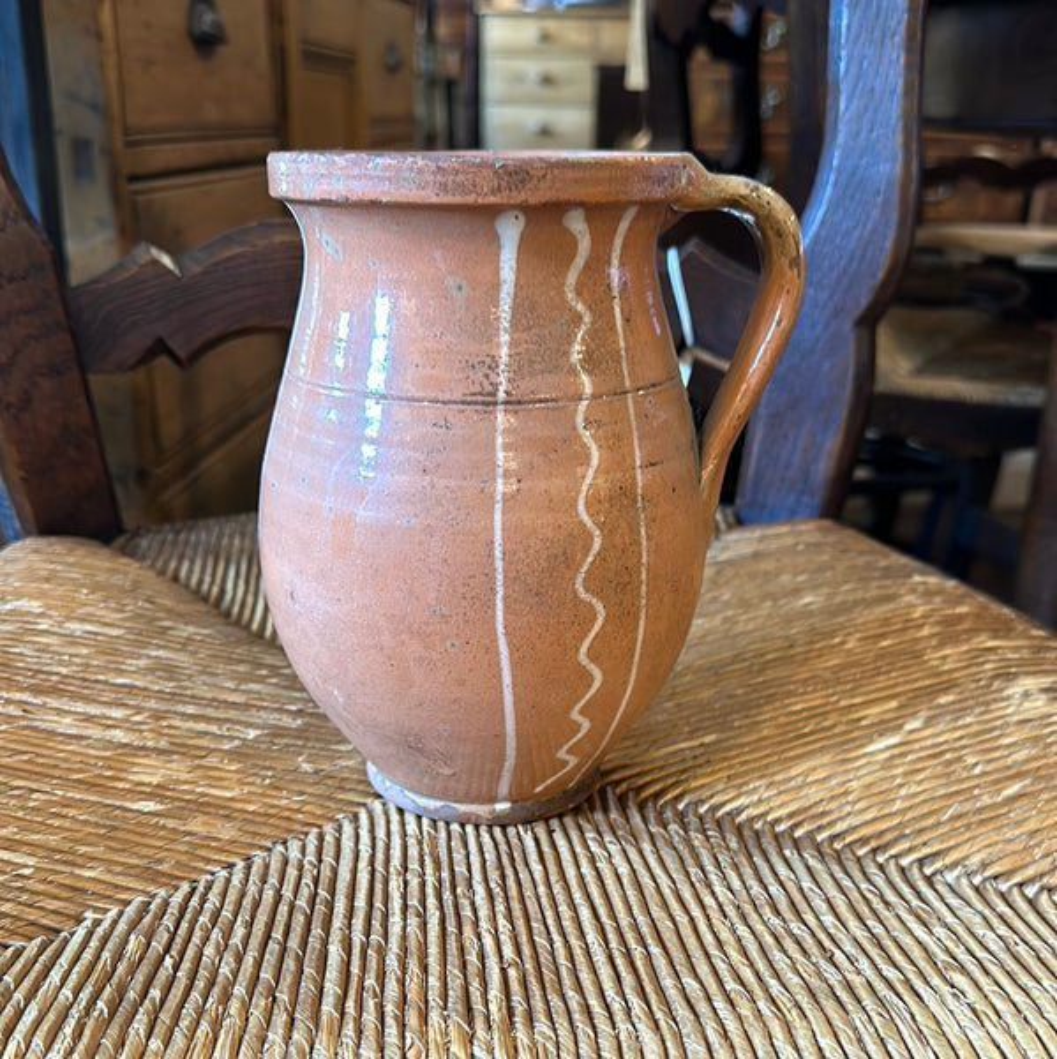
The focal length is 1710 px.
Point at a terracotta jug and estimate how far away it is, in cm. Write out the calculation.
Position in the image: (498, 459)
Endpoints: (450, 814), (535, 157)
Span in pixels = √((535 − 450)² + (814 − 157)²) = 662 px
Physical span ≈ 22.0 cm
Distance from the camera = focal length × physical span ÷ span in pixels = 1710 × 22.0 ÷ 662 = 56.8 cm
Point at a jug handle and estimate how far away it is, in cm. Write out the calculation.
Position in the image: (759, 318)
Endpoints: (710, 516), (759, 184)
Span in pixels = √((759 − 710)² + (516 − 184)²) = 336 px
Physical span ≈ 12.0 cm
Distance from the camera = focal length × physical span ÷ span in pixels = 1710 × 12.0 ÷ 336 = 61.1 cm
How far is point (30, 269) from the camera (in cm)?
79.8
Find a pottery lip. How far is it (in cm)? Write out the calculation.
Position in the image: (480, 175)
Endpoints: (269, 179), (703, 172)
Span in pixels = √((703 − 269)² + (179 − 172)²) = 434 px
Physical span ≈ 13.5 cm
Distance from the camera = focal length × physical span ÷ span in pixels = 1710 × 13.5 ÷ 434 = 53.2 cm
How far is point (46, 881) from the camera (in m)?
0.573
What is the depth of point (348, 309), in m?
0.566
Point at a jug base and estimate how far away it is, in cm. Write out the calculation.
Position in the image: (480, 807)
Endpoints: (371, 784), (586, 796)
Span in pixels = √((586 − 371)² + (796 − 784)²) = 215 px
Physical span ≈ 8.0 cm
Distance from the camera = focal length × physical span ÷ span in pixels = 1710 × 8.0 ÷ 215 = 63.6 cm
